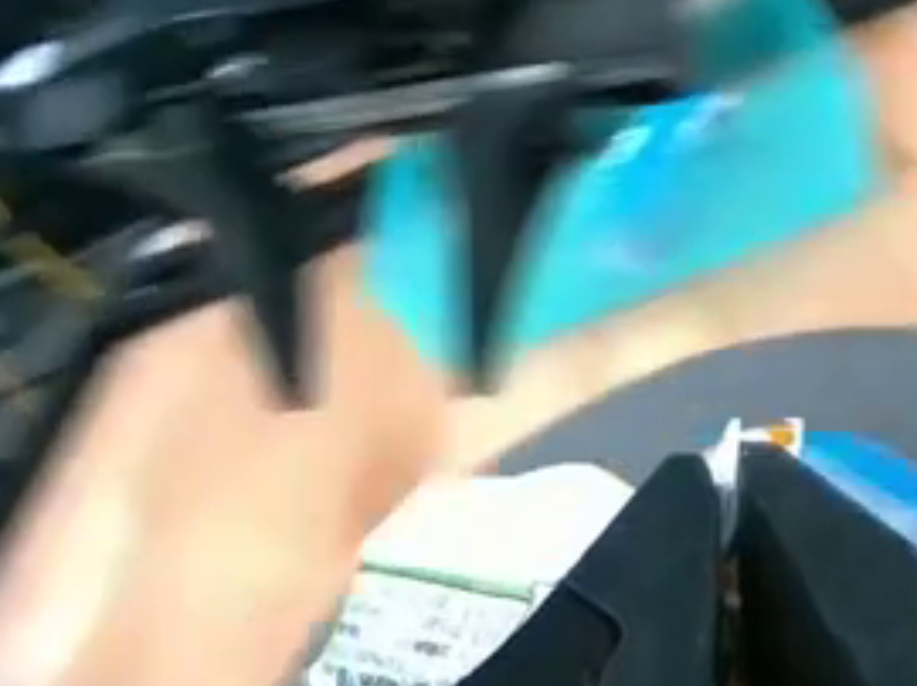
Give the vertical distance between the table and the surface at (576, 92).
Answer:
~187mm
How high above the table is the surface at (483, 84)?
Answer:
~196mm
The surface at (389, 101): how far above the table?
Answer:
~200mm
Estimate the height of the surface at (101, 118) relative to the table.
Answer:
~229mm
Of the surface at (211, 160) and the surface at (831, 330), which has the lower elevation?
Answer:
the surface at (831, 330)
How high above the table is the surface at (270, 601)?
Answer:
~0mm
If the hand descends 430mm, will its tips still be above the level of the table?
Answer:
no
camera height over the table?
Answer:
~290mm
